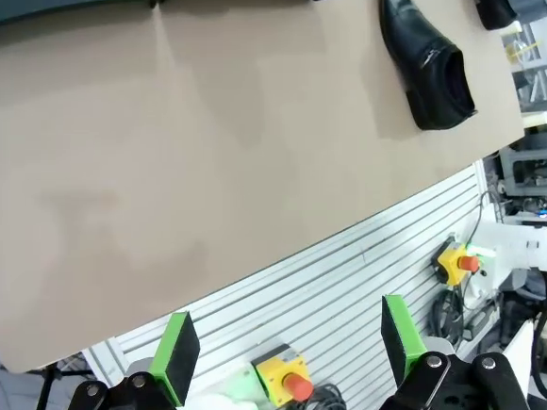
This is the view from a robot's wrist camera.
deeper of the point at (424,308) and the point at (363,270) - The point at (424,308)
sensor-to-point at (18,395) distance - 91.7 cm
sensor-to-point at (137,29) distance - 32.8 cm
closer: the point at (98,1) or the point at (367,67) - The point at (98,1)
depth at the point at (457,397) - 8.4 cm
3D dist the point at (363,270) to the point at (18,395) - 136.6 cm
